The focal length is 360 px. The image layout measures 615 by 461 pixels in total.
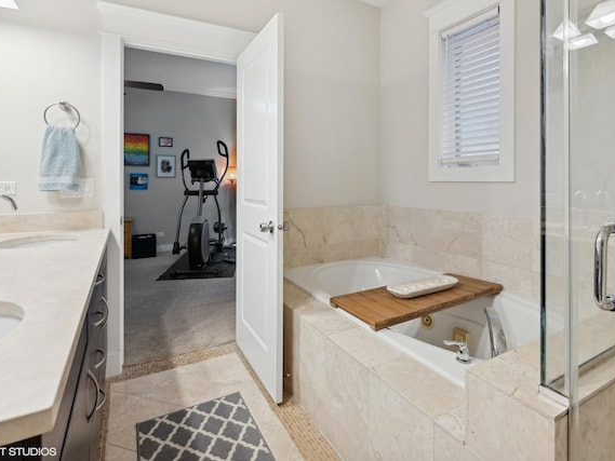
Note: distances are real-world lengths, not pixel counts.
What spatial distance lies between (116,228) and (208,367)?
105 cm

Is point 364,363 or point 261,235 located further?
point 261,235

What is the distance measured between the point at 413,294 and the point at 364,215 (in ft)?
3.81

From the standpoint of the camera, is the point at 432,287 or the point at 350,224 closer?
the point at 432,287

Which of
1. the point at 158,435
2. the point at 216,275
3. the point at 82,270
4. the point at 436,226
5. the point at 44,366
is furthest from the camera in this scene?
the point at 216,275

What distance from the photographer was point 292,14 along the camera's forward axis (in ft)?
8.59

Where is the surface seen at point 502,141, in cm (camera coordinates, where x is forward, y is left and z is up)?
(206, -113, 51)

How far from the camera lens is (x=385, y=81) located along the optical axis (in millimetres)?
2943

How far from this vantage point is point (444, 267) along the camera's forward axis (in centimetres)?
246

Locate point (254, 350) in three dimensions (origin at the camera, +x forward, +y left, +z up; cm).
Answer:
(220, 32, -73)

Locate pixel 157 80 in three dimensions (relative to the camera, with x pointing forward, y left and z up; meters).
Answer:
(4.97, 2.07, 2.07)

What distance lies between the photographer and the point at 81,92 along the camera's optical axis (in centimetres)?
212

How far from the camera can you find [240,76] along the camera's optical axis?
241cm

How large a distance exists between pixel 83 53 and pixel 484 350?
284 cm

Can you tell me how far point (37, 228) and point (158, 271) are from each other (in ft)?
9.62

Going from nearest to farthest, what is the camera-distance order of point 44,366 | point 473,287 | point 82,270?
point 44,366
point 82,270
point 473,287

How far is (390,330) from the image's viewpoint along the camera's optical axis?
159 cm

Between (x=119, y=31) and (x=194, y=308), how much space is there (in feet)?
7.50

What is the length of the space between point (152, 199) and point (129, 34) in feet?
14.4

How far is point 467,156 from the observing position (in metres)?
2.29

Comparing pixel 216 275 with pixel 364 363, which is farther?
pixel 216 275

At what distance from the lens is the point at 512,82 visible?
199 centimetres

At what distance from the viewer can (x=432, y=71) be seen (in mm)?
2464
